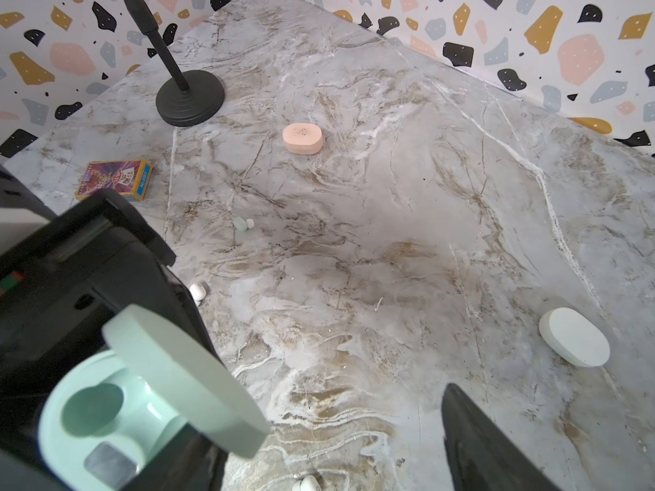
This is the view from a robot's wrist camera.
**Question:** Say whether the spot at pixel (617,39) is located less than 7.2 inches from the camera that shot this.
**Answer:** no

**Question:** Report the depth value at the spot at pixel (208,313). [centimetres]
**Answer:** 34.4

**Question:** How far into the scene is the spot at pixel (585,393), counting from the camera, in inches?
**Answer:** 10.7

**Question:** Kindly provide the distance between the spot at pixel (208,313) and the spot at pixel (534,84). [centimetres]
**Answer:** 58.8

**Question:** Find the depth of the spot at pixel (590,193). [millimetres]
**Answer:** 354

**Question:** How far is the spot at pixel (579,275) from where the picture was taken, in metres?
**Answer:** 0.315

